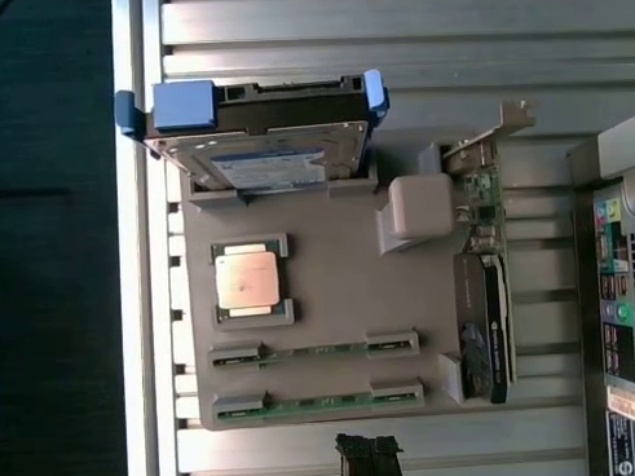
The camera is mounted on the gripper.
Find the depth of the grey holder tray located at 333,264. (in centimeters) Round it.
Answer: approximately 37cm
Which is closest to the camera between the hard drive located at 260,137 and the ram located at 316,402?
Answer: the hard drive
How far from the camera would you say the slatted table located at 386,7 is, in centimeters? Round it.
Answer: approximately 40cm
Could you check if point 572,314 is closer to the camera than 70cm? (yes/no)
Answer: yes
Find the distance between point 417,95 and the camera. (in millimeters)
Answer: approximately 391mm
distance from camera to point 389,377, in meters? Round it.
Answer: approximately 0.36m
